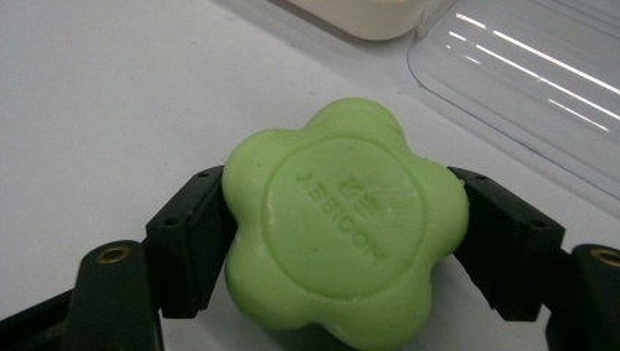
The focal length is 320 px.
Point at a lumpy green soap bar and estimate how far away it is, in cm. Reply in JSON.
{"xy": [347, 208], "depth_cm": 6.5}
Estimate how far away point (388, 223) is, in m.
0.064
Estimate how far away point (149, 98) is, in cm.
13.4
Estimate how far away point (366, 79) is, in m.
0.140
